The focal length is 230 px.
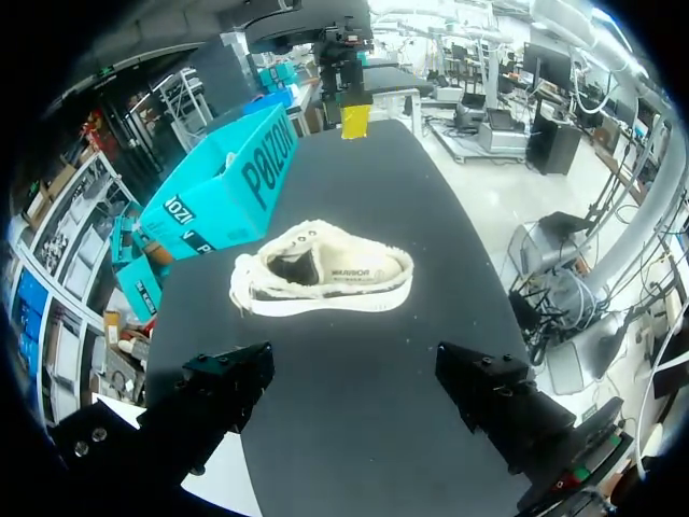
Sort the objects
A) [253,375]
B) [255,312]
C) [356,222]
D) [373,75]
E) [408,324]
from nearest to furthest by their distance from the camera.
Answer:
[253,375], [408,324], [255,312], [356,222], [373,75]

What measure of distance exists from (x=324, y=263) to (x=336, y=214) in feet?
0.441

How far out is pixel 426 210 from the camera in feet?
1.231

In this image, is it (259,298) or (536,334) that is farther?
(536,334)

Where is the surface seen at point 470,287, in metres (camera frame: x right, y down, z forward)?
(0.158, 0.026, 0.287)

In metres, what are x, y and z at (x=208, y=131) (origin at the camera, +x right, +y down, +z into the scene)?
(-1.001, -0.917, 1.080)

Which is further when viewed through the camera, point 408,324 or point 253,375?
point 408,324

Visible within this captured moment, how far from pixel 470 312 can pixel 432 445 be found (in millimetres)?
175

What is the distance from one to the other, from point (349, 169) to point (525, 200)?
1.510 meters

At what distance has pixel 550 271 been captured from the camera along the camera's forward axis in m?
0.697

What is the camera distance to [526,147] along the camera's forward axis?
4.524ft

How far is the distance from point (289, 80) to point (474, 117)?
1706 mm

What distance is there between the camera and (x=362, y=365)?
10.20 inches

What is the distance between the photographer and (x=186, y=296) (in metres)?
0.373

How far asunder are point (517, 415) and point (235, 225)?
1.436ft

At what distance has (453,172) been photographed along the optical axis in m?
1.520

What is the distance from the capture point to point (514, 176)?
143.6 centimetres

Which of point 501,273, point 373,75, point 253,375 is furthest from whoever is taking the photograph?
point 373,75

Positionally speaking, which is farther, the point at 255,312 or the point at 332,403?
the point at 255,312

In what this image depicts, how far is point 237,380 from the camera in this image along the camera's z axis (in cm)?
7.2

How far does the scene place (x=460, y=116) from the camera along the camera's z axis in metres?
1.681

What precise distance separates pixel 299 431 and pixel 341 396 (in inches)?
2.89

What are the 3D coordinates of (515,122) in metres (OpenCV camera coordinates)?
(1.340, -1.237, 1.275)
